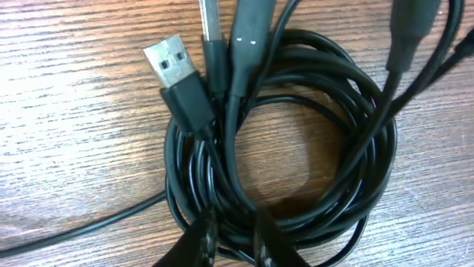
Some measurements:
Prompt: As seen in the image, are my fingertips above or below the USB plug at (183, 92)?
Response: below

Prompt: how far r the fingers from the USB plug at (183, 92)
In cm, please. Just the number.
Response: 5.3

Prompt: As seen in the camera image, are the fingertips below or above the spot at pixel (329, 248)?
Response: above

